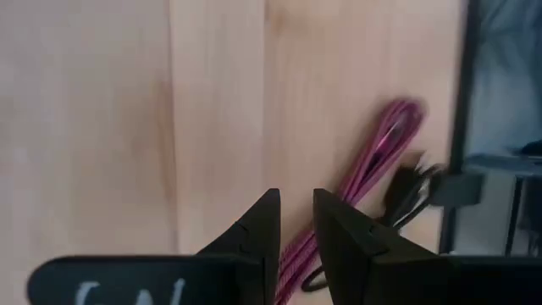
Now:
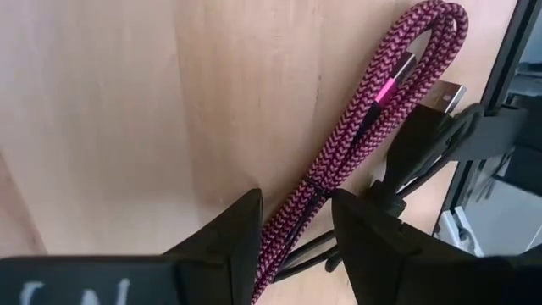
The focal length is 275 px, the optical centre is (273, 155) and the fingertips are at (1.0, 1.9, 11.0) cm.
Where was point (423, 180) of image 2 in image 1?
[411, 216]
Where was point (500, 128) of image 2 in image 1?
[463, 185]
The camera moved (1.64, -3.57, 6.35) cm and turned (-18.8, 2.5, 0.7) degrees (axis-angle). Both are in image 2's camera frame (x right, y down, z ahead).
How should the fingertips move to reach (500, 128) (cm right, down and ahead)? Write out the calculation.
Match in image 1: (463, 185)
Lens distortion: small
Corrected for the turn = (463, 185) rotated by (18.8, -2.5, -0.7) degrees = (449, 92)
Disparity in x = 449 − 500 = -51 px
Pixels from centre = 449 − 273 = 176 px
Depth = (focal length × move right − pixels from centre × move ahead) ÷ disparity = (275 × 1.64 − 176 × 6.35) ÷ (-51) = (451 − 1117.6) ÷ (-51) = -666.6 ÷ (-51) = 13.1 cm
Right of the camera ≈ 11.0 cm
Down from the camera ≈ -1.3 cm
Offset = (right, down, depth) − fingertips = (11.0, -1.3, 13.1) − (1.0, 1.9, 11.0) = (10.0, -3.2, 2.1) cm
Between the fingers? no
